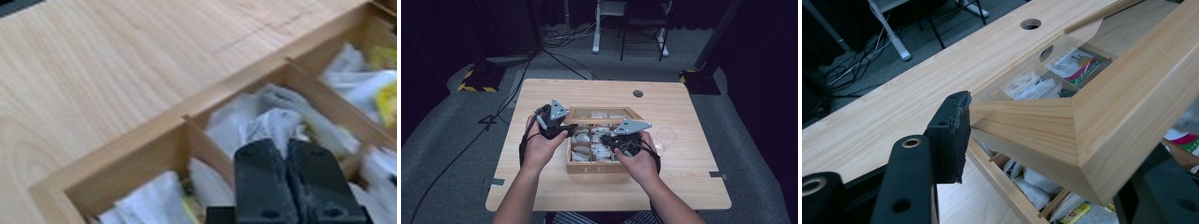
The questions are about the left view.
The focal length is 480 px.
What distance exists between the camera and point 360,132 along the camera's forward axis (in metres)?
0.23

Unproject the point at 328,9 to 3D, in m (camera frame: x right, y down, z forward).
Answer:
(0.113, -0.088, 0.412)

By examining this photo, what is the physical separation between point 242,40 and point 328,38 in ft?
0.41

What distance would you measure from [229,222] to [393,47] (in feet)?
0.75

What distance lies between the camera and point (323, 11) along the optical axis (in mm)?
411

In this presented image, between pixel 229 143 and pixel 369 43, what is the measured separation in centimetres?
11.5

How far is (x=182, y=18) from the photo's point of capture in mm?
417

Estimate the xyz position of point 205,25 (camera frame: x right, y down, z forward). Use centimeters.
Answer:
(0.7, -7.2, 40.9)

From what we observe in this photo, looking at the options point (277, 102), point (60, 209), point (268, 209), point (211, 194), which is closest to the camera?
point (268, 209)

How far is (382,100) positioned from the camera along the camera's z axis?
0.26m

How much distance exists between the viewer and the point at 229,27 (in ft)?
1.33

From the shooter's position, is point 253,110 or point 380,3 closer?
point 253,110

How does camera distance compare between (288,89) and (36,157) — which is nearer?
(288,89)

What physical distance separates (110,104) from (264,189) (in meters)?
0.28

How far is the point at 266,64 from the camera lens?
26.0 centimetres

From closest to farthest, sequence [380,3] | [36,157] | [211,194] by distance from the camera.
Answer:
[211,194] → [380,3] → [36,157]

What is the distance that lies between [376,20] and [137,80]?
178 mm

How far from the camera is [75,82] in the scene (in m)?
0.37

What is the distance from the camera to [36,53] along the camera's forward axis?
1.307ft

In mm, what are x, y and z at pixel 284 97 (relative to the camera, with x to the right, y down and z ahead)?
(47, -7, 255)

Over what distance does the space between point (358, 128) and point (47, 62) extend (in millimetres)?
258

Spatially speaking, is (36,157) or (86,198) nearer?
(86,198)

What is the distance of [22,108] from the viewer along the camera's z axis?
35.7 cm
